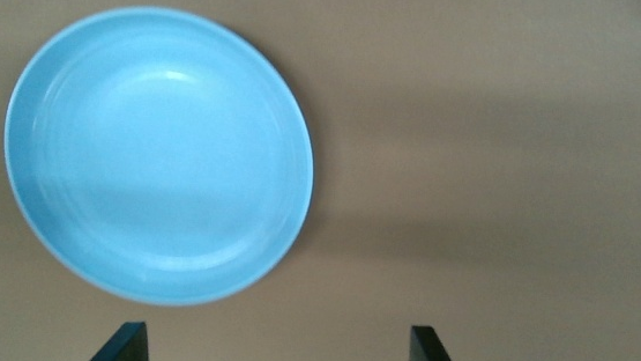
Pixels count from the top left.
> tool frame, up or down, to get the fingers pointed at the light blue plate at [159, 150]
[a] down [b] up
b
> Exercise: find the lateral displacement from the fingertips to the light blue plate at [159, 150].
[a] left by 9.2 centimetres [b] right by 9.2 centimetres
a
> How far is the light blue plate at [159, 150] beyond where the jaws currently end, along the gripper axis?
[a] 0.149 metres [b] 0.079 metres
a
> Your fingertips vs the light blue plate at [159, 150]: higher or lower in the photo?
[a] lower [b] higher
a
